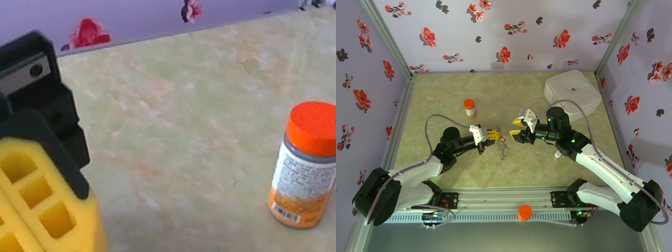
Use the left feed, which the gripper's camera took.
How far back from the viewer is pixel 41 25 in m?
0.735

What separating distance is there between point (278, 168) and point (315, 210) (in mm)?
51

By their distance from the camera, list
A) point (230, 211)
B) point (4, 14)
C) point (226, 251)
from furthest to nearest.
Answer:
point (4, 14) → point (230, 211) → point (226, 251)

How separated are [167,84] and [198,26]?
259 mm

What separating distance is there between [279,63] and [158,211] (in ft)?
1.041

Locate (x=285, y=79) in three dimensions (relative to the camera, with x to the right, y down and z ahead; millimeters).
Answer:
(153, -59, 641)

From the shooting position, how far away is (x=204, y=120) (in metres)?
0.566

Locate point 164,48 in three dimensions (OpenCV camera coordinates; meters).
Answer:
(-0.005, -0.108, 0.695)

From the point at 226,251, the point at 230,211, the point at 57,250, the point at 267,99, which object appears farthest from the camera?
the point at 267,99

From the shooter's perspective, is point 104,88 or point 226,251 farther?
point 104,88

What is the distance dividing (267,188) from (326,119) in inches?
4.53

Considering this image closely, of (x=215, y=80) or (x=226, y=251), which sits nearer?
(x=226, y=251)

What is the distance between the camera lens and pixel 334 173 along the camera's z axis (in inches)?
15.86

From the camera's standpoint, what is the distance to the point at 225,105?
0.592 m

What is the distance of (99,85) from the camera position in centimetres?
61.9

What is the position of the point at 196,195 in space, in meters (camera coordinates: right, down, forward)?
(0.028, 0.069, 0.471)

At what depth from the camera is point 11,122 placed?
16.6 centimetres

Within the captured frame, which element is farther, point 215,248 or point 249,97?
point 249,97

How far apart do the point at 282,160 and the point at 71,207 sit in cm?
28.8

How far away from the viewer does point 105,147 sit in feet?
1.724

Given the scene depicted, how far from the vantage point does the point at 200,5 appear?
32.51 inches

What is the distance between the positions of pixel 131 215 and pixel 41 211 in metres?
0.301

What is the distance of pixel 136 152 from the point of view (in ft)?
1.703
